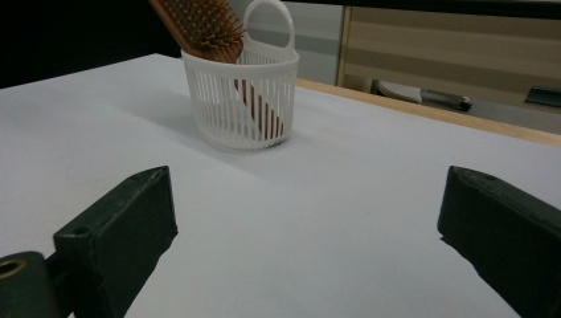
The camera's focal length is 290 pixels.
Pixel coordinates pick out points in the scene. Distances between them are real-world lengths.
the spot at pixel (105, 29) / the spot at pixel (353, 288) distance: 94.4 cm
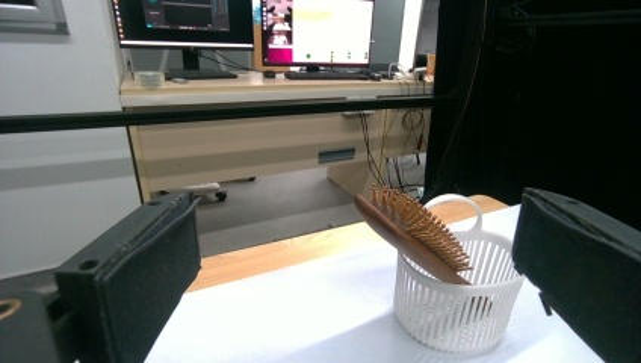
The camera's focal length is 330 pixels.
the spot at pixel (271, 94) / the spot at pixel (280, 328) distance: 116.3 cm
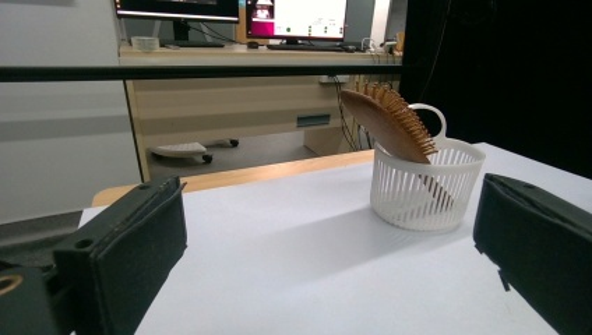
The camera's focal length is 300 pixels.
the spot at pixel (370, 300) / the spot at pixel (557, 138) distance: 140.9 cm
